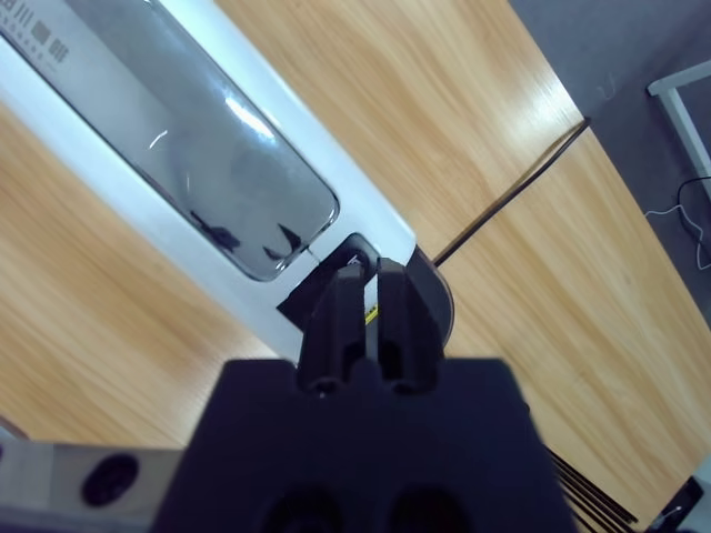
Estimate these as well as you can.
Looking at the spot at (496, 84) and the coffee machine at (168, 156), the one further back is the spot at (496, 84).
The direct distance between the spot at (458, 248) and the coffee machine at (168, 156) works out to 32.4 centimetres.
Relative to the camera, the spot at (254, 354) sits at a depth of 35.9 centimetres.
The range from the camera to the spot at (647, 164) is 135.6 centimetres.
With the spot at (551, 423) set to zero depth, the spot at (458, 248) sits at -6.7 centimetres.
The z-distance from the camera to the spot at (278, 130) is 13.7 centimetres.
